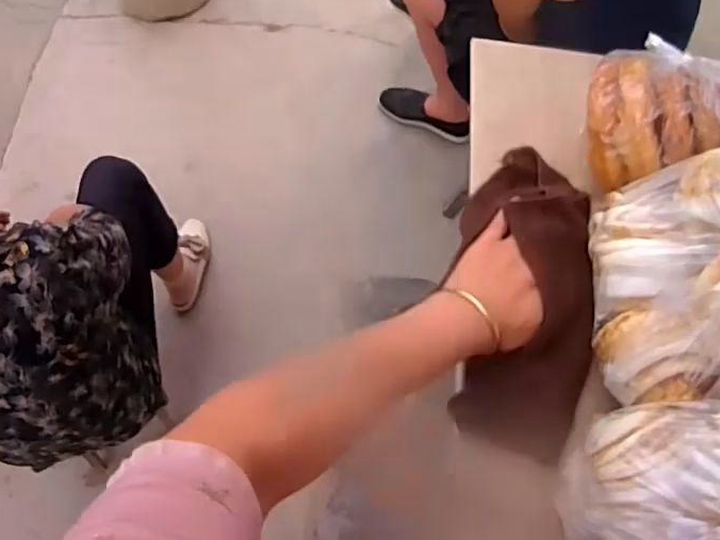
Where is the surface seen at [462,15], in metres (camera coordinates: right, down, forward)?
(0.198, -0.478, 1.171)

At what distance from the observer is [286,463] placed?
35.5 cm

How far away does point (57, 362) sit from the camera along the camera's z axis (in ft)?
2.48

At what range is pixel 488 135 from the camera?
1.927ft

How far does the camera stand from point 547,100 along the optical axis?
23.85 inches

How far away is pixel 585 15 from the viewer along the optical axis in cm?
89.1

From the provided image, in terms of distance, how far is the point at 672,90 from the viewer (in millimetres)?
496

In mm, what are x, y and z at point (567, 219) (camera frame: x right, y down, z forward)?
(174, -39, 531)

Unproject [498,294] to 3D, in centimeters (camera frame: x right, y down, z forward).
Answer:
(10.3, 2.0, 48.9)

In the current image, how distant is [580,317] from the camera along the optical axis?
499mm

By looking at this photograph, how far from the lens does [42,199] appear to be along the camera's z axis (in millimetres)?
1660

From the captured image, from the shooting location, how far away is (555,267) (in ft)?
1.66
